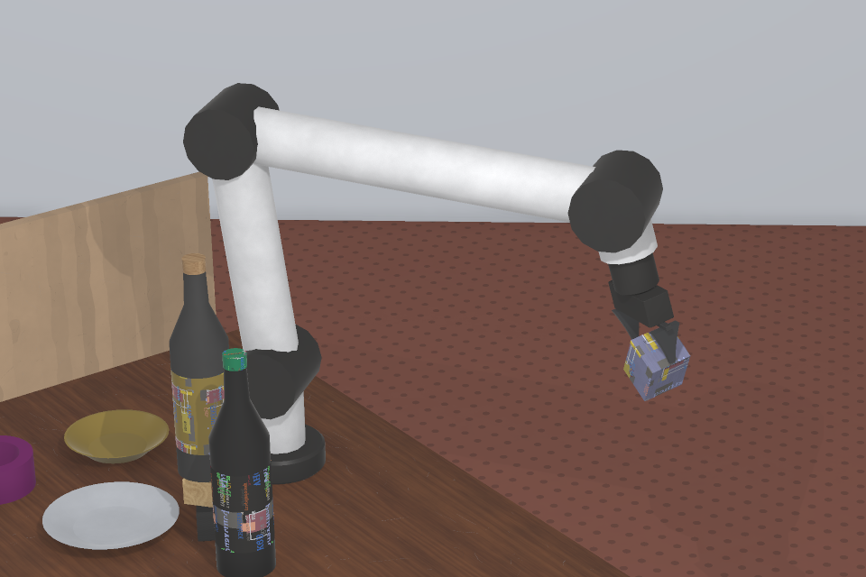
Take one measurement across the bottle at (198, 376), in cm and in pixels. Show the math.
True size ≈ 30.8 cm
Opposite edges: (198, 253), (198, 481)
Size in the image = 481 − 253 = 228 px
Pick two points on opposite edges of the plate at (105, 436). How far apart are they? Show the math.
True size ≈ 14.3 cm
Opposite edges: (64, 436), (166, 436)
Size in the image = 166 − 64 = 102 px
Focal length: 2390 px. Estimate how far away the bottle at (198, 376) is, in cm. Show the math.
Distance = focal length × true size / size in the image = 2390 × 30.8 / 228 = 322.9 cm
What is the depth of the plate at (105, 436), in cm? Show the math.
Distance = focal length × true size / size in the image = 2390 × 14.3 / 102 = 335.1 cm
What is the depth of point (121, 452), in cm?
333.9
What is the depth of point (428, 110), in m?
5.674
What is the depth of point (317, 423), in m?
3.418
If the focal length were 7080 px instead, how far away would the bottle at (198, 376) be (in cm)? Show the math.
Distance = focal length × true size / size in the image = 7080 × 30.8 / 228 = 956.4 cm
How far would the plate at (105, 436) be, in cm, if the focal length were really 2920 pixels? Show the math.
Distance = focal length × true size / size in the image = 2920 × 14.3 / 102 = 409.4 cm
